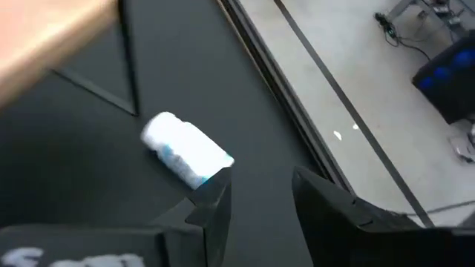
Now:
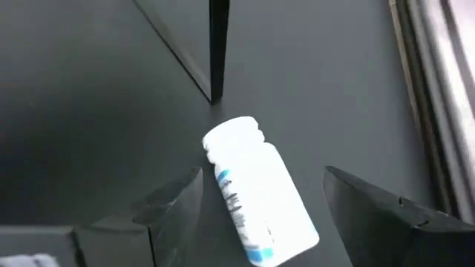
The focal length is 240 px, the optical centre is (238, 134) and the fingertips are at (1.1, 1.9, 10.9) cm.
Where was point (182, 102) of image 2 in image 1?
[113, 122]
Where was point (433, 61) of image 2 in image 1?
[260, 45]
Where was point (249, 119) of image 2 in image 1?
[167, 113]
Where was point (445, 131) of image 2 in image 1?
[283, 89]
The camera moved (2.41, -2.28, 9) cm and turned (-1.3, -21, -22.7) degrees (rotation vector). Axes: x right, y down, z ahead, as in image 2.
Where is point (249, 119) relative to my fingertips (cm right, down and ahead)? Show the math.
In image 1: (167, 113)
Lens distortion: small
Corrected for the turn = (167, 113) rotated by (1.3, 21, 22.7) degrees = (269, 100)
Parallax in x = 269 − 249 = 20 px
Pixels from centre = 269 − 238 = 31 px
Depth = (focal length × move right − pixels from centre × move ahead) ÷ parallax = (240 × 2.41 − 31 × 9) ÷ 20 = (578.4 − 279) ÷ 20 = 299.4 ÷ 20 = 15.0 cm
Right of the camera = (x − centre x) × depth ÷ focal length = (249 − 238) × 15.0 ÷ 240 = 0.7 cm
Down from the camera = (y − centre y) × depth ÷ focal length = (119 − 134) × 15.0 ÷ 240 = -0.9 cm
Offset = (right, down, depth) − fingertips = (0.7, -0.9, 15.0) − (1.1, 1.9, 10.9) = (-0.4, -2.8, 4.1) cm
If I closed now, would that point be between the fingertips? no
